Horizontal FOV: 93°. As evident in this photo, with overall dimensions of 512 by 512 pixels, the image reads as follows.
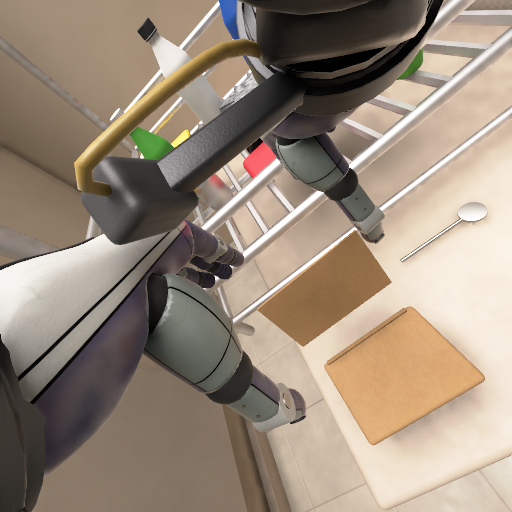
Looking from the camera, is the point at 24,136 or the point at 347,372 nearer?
the point at 347,372

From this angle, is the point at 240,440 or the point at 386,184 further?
the point at 240,440

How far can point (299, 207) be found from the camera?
38.4 cm

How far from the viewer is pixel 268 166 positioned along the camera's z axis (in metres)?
0.32

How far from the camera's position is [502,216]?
428mm

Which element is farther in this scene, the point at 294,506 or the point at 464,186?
the point at 294,506

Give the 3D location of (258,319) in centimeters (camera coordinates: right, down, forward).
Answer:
(1.5, 39.2, 148.8)

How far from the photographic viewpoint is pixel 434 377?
0.30 meters

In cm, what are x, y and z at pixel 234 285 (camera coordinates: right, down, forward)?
(-15.4, 21.2, 172.9)

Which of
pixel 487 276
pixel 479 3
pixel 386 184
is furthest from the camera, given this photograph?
pixel 479 3

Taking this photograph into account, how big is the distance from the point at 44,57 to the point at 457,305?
5.136ft

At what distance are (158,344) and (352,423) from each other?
18.79 inches

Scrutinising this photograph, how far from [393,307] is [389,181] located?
31.1 cm

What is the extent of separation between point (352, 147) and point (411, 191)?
311 mm

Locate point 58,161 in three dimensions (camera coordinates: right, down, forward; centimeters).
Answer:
(-98.0, -46.9, 119.5)

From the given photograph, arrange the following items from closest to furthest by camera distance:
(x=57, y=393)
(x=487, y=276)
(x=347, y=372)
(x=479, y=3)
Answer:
1. (x=57, y=393)
2. (x=347, y=372)
3. (x=487, y=276)
4. (x=479, y=3)

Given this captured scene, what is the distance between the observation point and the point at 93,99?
108.7 cm

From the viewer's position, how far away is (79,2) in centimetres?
89.5

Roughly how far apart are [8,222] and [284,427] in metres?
1.42

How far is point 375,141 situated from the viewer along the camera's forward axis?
0.36 metres

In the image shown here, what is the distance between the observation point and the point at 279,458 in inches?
43.20

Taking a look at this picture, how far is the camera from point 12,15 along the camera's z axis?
862mm

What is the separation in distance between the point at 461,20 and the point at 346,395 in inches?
23.34
